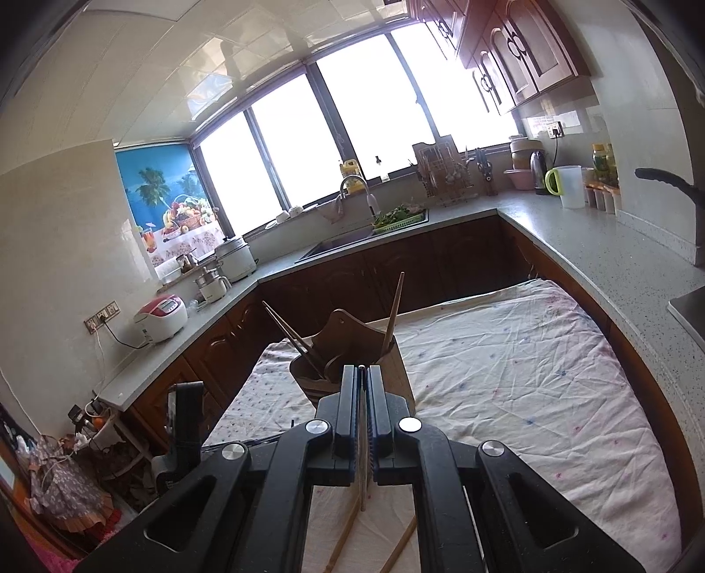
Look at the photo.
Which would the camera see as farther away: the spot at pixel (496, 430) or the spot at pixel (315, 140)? The spot at pixel (315, 140).
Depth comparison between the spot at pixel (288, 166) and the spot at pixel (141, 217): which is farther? The spot at pixel (288, 166).
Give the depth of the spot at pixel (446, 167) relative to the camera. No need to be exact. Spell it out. Five feet.
